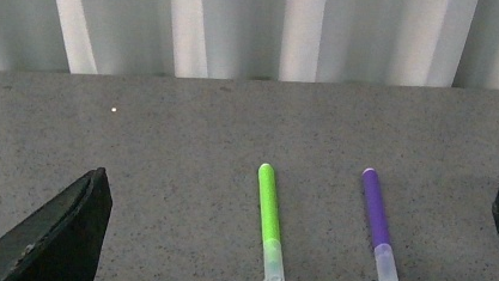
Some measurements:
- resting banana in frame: no
